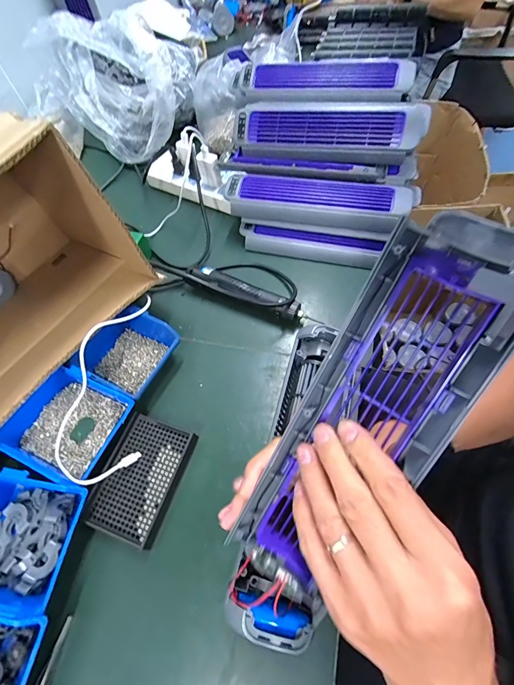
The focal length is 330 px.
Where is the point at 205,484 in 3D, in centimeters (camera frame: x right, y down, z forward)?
(-6.4, 17.4, 39.9)

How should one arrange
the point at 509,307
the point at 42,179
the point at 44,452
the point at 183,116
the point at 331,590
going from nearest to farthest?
the point at 509,307, the point at 331,590, the point at 44,452, the point at 42,179, the point at 183,116

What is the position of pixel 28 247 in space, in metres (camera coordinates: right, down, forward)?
(-0.400, -0.167, 0.570)

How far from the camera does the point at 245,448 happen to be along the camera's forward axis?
1.375 feet

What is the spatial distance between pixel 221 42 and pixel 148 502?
1.398 m

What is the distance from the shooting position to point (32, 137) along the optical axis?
309 millimetres

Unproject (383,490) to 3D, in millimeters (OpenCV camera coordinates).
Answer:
(72, 84, 185)

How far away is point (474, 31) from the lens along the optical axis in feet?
4.800

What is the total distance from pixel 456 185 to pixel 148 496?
165.7 cm

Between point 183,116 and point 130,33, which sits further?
point 183,116

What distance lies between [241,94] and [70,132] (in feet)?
1.652

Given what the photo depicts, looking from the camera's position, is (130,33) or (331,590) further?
(130,33)

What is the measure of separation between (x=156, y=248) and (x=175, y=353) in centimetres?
25.6

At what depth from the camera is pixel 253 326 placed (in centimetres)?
51.7

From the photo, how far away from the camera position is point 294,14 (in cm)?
95.6

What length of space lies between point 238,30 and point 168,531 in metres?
1.562

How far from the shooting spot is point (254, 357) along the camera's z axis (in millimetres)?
486

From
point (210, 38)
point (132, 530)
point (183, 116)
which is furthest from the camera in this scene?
point (210, 38)

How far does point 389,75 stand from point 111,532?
80.5 centimetres

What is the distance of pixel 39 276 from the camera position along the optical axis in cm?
58.7

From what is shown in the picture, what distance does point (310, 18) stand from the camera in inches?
38.29

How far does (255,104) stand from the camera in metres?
0.589

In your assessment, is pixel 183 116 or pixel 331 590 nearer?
pixel 331 590
